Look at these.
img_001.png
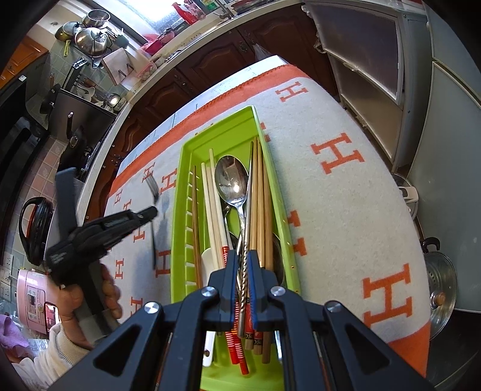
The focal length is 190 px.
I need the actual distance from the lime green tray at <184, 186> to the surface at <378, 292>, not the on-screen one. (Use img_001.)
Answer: 23.5cm
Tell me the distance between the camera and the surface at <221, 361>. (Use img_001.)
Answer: 14.3cm
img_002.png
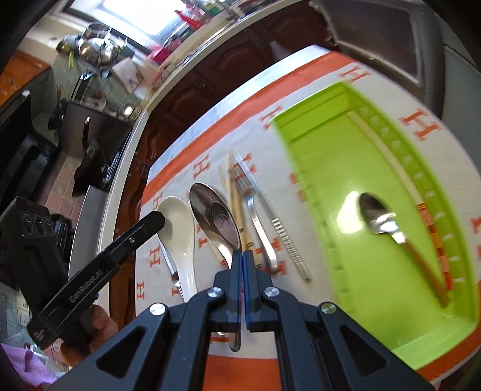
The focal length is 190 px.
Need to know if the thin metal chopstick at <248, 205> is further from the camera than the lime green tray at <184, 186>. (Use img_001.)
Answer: nope
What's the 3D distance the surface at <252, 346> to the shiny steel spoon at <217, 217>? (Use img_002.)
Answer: 16.2cm
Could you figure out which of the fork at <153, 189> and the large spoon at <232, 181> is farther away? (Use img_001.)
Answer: the fork
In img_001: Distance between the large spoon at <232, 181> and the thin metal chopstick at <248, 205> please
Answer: 3.6cm
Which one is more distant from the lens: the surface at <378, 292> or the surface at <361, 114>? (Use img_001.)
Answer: the surface at <361, 114>
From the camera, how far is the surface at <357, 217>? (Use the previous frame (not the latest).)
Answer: 13.9cm
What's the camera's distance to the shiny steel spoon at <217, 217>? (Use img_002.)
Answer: 13.6cm
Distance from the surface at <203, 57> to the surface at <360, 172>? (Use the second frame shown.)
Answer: 89.9cm
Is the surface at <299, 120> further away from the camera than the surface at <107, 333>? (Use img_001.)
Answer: yep
